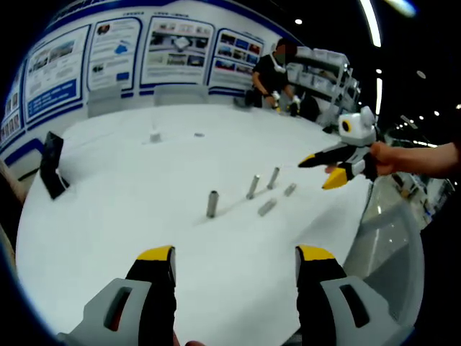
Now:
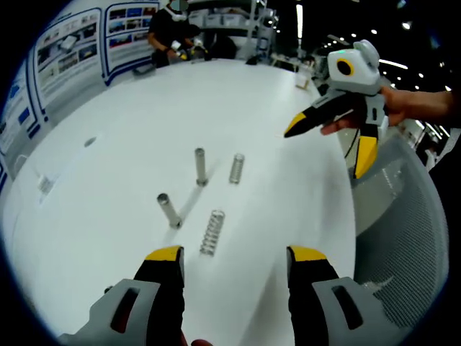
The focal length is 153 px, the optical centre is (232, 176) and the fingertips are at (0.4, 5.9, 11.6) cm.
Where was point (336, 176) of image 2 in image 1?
[349, 219]
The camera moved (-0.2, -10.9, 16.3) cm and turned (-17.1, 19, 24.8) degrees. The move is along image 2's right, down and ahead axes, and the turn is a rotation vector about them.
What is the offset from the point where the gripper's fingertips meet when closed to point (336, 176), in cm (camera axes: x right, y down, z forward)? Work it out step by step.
In image 1: (349, 219)
Lens distortion: too large to triangulate
Depth ≈ 25.4 cm
Right of the camera ≈ 20.5 cm
Down from the camera ≈ -0.1 cm
Offset = (right, down, depth) - fingertips = (20.5, -0.1, 25.4) - (0.4, 5.9, 11.6) = (20.1, -6.0, 13.8) cm
Is that point where the fingertips would close? no
